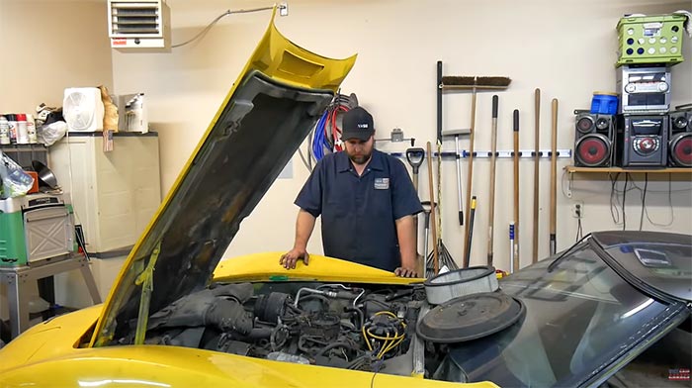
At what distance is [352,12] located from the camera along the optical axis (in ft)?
13.4

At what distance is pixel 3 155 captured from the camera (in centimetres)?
301

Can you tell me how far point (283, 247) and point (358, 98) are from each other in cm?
143

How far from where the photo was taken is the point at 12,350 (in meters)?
1.63

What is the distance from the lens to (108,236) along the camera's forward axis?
3.80m

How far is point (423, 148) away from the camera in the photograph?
159 inches

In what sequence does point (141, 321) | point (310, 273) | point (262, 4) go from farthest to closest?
point (262, 4), point (310, 273), point (141, 321)

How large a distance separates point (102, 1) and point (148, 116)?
1.03 meters

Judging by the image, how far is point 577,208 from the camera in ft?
12.7

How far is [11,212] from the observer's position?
9.50 feet

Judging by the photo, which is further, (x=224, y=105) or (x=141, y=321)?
(x=141, y=321)

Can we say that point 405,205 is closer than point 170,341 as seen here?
No

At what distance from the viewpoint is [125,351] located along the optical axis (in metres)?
1.33

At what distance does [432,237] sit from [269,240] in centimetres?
139

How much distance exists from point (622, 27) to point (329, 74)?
9.46 feet

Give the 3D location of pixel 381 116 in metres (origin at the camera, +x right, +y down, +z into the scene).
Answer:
(0.28, -0.63, 4.08)

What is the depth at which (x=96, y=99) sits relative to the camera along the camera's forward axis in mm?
3650

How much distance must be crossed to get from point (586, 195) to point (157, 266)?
3359 millimetres

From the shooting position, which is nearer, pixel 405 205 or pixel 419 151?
pixel 405 205

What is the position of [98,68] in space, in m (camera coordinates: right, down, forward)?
(-2.15, -1.09, 4.41)

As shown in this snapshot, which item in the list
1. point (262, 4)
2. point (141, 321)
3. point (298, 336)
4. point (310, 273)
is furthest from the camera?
point (262, 4)

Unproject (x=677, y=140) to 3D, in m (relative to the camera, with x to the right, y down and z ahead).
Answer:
(2.25, -0.37, 3.45)

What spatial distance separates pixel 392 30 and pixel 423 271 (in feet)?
6.29
